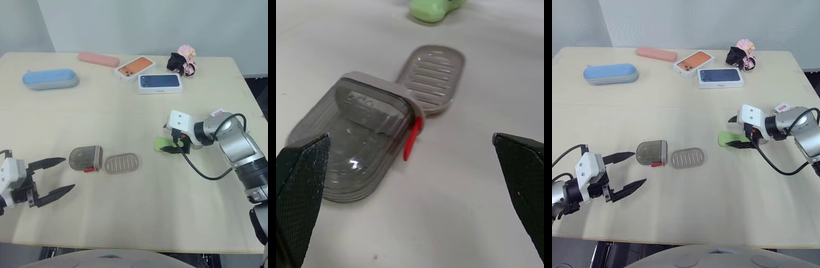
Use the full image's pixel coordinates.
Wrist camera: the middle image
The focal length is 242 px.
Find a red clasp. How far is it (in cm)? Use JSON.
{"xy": [411, 145], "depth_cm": 17.3}
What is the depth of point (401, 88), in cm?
18.0
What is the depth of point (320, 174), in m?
0.089
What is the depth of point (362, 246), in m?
0.134
